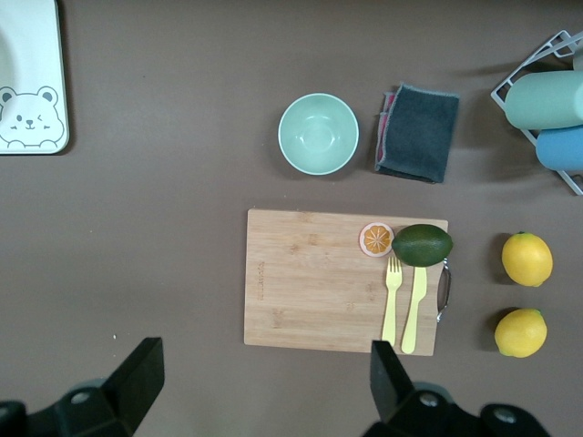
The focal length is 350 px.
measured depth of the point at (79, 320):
63.7 centimeters.
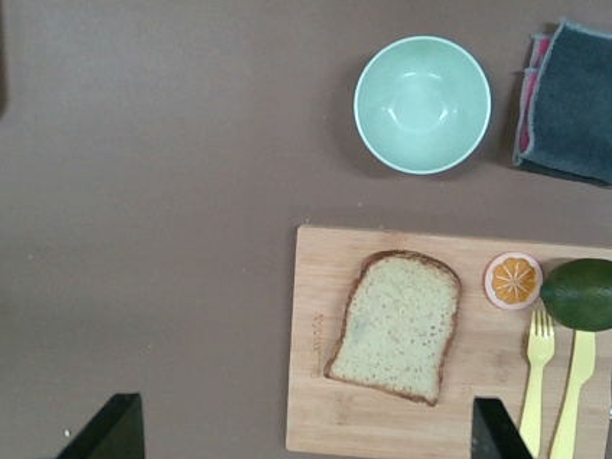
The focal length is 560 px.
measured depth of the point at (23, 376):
62.9 centimeters.
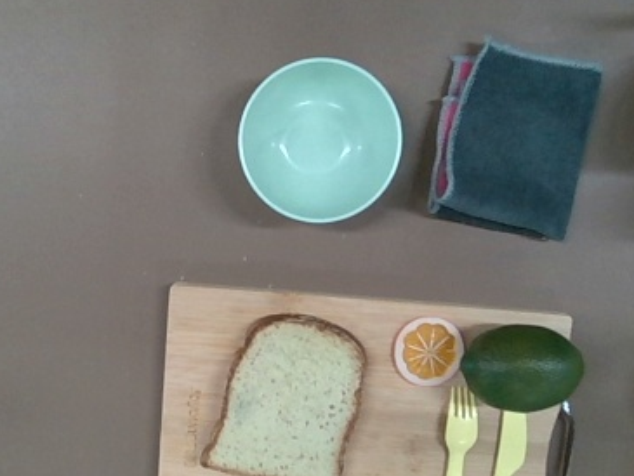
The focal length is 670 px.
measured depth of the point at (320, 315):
55.6 centimeters.
